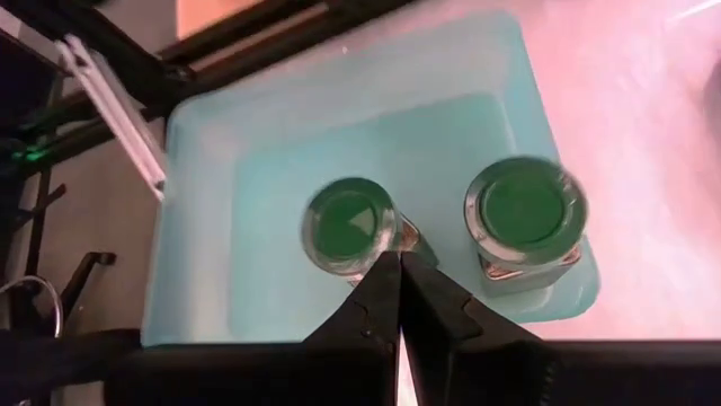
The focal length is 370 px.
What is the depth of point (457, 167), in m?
0.27
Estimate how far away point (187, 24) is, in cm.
41.2
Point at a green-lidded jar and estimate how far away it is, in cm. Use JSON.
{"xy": [526, 206], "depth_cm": 14.1}
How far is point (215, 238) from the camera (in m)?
0.32
